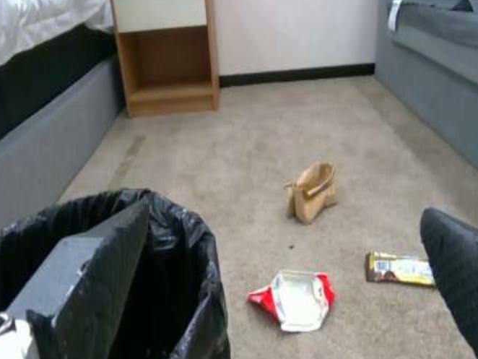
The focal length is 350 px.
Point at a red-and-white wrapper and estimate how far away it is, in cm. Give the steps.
Location: (300, 297)
Edges: (247, 298), (332, 304)
Size in the image = sqrt((332 - 247)**2 + (304 - 298)**2) = 85 px
True size ~ 15.7 cm
Distance = focal length * true size / size in the image = 350 * 15.7 / 85 = 64.6 cm
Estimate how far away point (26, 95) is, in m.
0.95
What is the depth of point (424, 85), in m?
1.28
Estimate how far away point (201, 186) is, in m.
1.05
